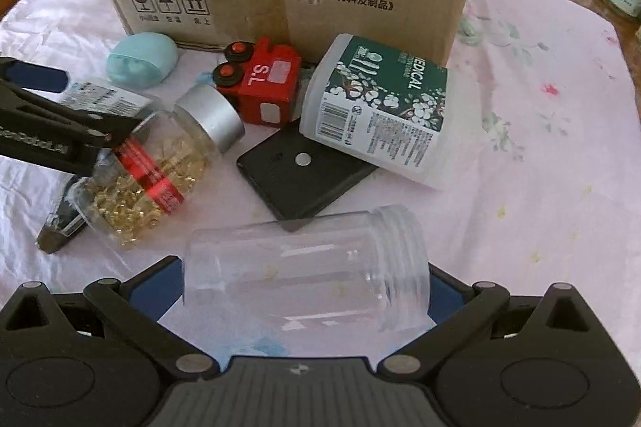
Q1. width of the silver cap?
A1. 20 mm

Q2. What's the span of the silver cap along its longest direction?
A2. 38 mm

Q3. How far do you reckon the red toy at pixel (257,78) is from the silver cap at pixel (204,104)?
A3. 37 mm

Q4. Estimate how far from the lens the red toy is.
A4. 191 mm

